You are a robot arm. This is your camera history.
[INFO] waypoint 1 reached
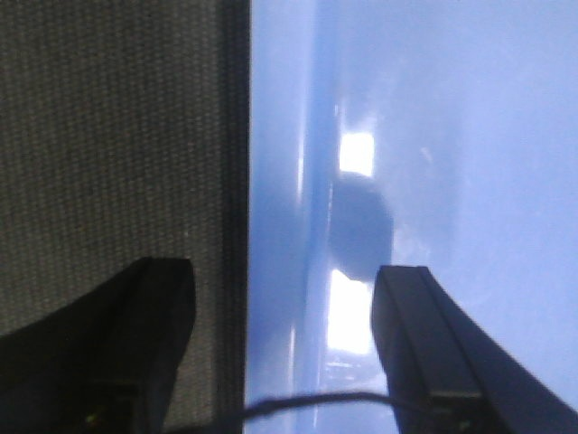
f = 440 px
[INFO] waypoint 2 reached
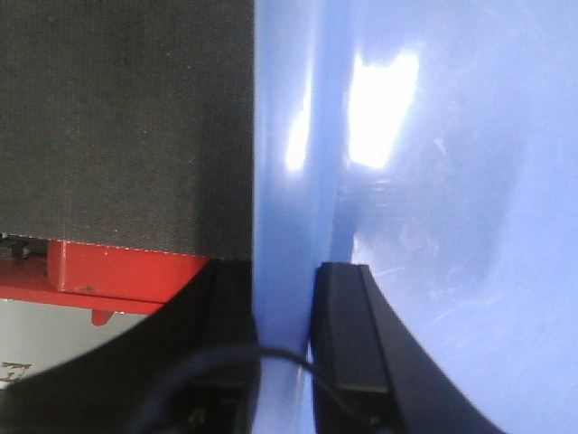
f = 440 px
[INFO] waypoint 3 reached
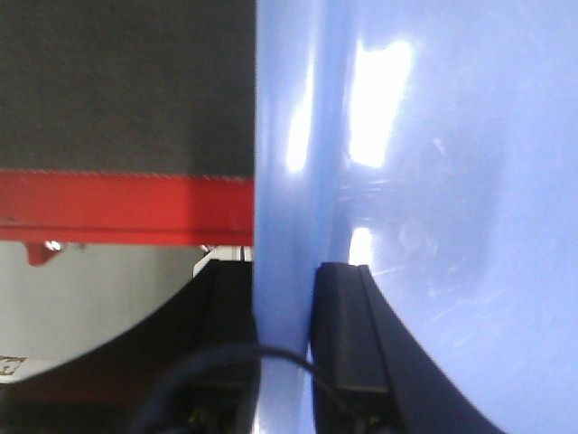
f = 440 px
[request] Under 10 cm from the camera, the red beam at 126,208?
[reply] No.
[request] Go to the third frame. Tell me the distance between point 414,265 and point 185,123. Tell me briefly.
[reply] The Euclidean distance from point 414,265 to point 185,123 measures 12.7 cm.
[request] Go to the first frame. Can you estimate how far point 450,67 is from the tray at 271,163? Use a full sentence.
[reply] Taking depth into account, the tray at 271,163 and point 450,67 are 5.6 cm apart.
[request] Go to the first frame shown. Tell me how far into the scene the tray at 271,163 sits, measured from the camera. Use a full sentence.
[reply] The camera is separated from the tray at 271,163 by 10.9 cm.
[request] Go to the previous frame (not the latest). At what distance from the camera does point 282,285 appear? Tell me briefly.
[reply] The image puts point 282,285 at a depth of 9.1 cm.
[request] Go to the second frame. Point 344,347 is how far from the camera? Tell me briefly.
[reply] The range from the camera to point 344,347 is 7.9 cm.
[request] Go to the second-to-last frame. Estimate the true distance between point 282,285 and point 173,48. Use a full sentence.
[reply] Measured in 3D, the distance from point 282,285 to point 173,48 is 16.7 cm.
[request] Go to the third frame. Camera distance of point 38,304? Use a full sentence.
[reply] From where the picture was taken, point 38,304 is about 129.8 cm away.
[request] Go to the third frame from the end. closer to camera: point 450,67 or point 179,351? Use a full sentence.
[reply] Between point 450,67 and point 179,351, the one that comes first in depth is point 179,351.
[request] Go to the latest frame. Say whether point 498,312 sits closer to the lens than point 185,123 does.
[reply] Yes.
